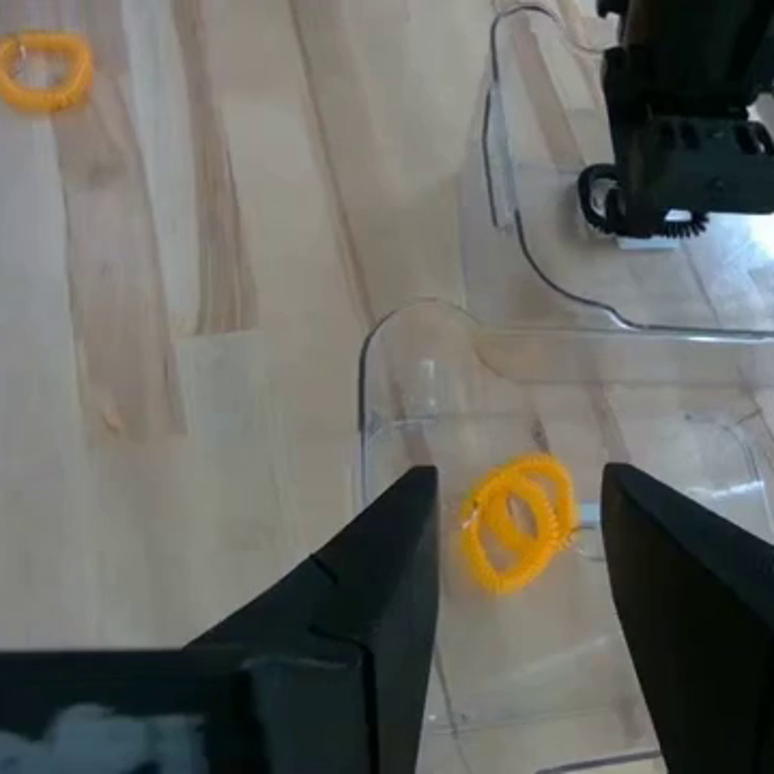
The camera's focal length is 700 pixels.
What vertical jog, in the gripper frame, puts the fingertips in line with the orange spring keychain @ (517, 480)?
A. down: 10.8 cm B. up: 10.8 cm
A
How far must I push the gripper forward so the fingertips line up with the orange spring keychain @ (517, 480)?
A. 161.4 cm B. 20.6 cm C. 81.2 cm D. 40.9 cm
B
